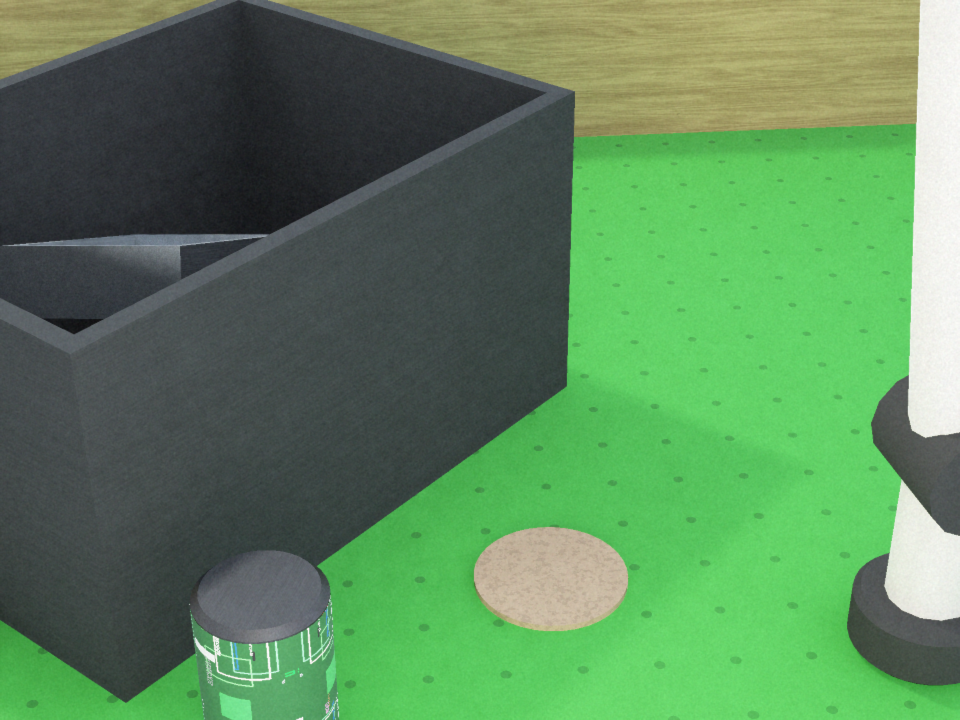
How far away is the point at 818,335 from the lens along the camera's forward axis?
1.202 m

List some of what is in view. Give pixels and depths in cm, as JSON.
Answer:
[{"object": "coaster", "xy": [550, 579], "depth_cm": 96.0}]

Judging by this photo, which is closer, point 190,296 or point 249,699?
point 249,699

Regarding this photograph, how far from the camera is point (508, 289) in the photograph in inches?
41.09

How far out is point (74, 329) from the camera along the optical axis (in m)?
1.154

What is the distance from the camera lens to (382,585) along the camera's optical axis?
0.963 m

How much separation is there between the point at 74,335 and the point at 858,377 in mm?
592

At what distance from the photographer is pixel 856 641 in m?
0.906

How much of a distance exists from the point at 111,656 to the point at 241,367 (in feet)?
0.551

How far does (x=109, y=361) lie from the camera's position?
786 millimetres

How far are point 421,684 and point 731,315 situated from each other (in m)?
0.452

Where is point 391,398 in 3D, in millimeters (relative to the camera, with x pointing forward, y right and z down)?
(981, -53, 23)

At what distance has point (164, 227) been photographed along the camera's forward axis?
1190 mm

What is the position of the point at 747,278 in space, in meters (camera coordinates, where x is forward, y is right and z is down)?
(1.275, 0.208, -0.063)

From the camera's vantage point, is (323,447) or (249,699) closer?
(249,699)

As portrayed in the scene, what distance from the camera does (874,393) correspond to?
1.135m

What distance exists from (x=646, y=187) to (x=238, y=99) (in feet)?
1.259

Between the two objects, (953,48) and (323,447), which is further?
(323,447)
